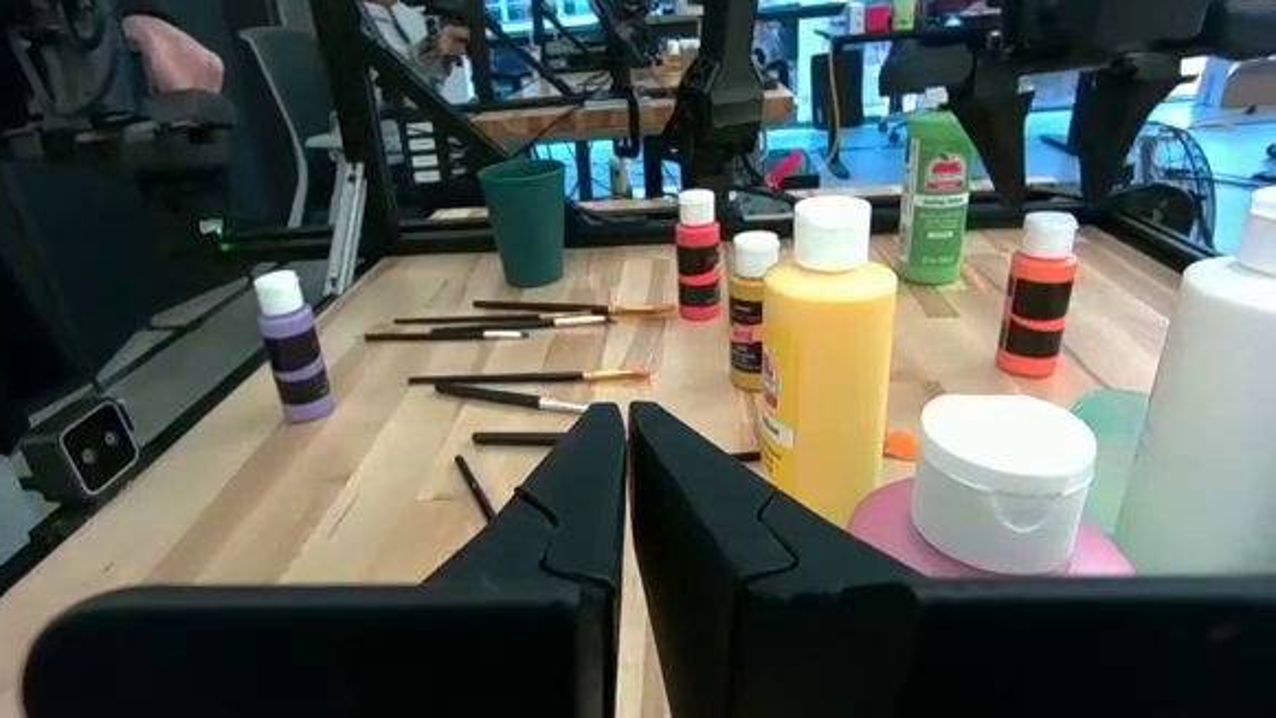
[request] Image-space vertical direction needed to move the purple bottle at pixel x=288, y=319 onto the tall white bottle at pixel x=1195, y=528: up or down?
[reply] down
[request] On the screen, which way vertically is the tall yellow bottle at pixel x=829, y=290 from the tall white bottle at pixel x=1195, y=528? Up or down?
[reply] up
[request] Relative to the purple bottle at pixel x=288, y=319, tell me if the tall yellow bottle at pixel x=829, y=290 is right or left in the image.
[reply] right
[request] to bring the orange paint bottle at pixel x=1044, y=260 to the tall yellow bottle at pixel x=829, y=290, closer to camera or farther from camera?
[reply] closer
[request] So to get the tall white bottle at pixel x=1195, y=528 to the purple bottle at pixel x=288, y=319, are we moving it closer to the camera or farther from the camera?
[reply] farther
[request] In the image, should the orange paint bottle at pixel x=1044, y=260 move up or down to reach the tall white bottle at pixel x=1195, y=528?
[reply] down
